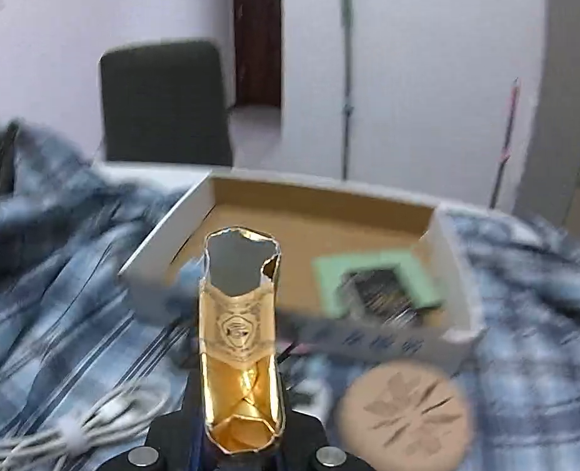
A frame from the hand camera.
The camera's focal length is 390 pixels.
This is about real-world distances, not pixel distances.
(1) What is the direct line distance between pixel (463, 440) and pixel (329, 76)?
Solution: 1.35 m
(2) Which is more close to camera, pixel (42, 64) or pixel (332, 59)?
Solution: pixel (332, 59)
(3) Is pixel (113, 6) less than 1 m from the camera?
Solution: no
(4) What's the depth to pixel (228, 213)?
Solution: 0.40 m
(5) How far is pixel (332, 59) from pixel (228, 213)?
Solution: 1.11 m
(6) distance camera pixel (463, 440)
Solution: 0.18 m
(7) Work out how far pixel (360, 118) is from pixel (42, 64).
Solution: 1.61 m
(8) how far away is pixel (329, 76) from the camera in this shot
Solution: 1.33 m
